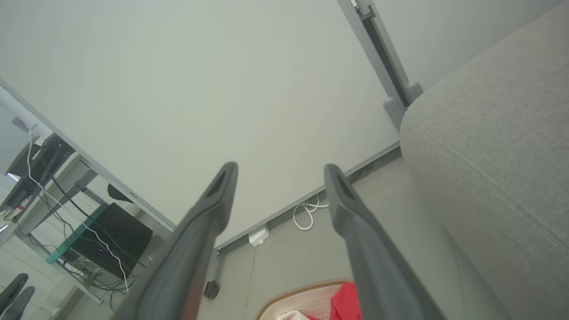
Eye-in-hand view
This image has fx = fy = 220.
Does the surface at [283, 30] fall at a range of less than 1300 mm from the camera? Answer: yep
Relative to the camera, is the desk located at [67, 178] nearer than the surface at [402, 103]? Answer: nope
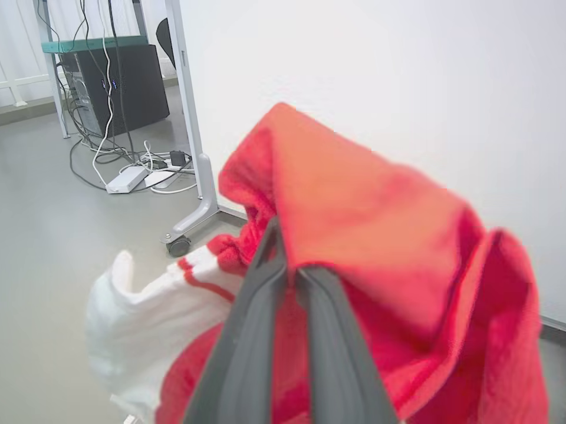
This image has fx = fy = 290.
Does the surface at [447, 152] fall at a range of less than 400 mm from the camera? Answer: nope
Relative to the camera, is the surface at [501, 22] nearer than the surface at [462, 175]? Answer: yep
